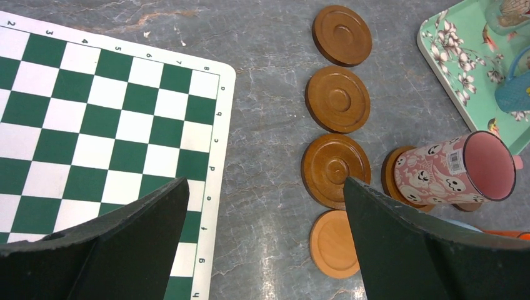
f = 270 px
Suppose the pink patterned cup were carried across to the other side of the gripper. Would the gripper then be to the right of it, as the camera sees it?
yes
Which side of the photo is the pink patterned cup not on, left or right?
left
